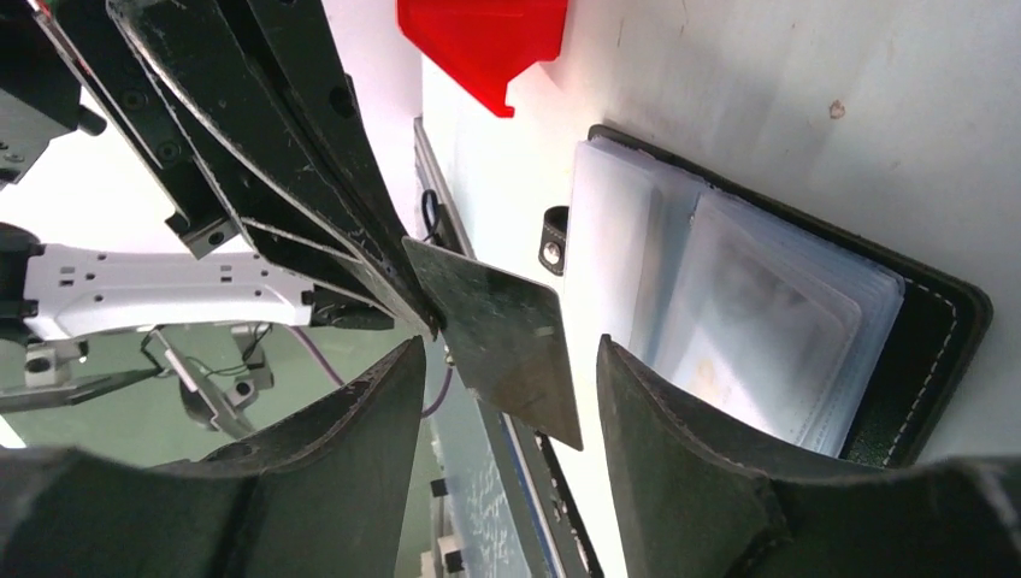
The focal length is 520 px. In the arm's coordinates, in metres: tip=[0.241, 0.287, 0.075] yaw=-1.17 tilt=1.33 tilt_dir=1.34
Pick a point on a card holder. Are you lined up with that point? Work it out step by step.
Card holder: at (944, 316)
Spot straight below the gripper: (529, 345)
Error right in the picture ≈ 0.073 m
Error up in the picture ≈ 0.028 m
Picture right, in the arm's axes = (cos(yaw), sin(yaw)) = (cos(-1.17), sin(-1.17)) = (0.390, -0.921)
Picture up, in the arm's axes = (-sin(yaw), cos(yaw)) = (0.921, 0.390)
Move = error right × picture right + error up × picture up = 0.073 × (0.390, -0.921) + 0.028 × (0.921, 0.390) = (0.054, -0.056) m
New position = tip + move = (0.241, 0.287) + (0.054, -0.056) = (0.295, 0.231) m
Length of the move = √(0.054² + (-0.056)²) = 0.078 m
Lined up (within 0.02 m)? 0.078 ≥ 0.02, so no
